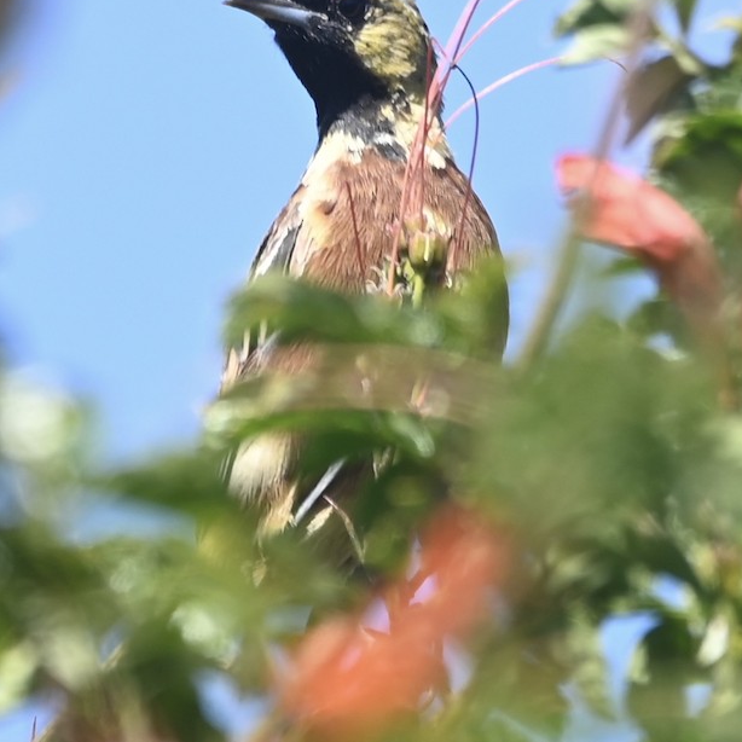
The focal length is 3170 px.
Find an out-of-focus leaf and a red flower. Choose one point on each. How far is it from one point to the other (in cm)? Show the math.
Out-of-focus leaf: at (729, 150), depth ≈ 60.8 cm
Red flower: at (645, 231), depth ≈ 58.9 cm
Offset in the image plane ≈ 2.5 cm
Depth offset = 60.8 − 58.9 = 1.9 cm
Straight-line distance = √(offset in the image plane² + depth offset²) = √(2.5² + 1.9²) = 3.1 cm
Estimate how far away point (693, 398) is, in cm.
53.9
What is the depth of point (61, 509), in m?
0.530
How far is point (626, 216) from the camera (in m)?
0.592
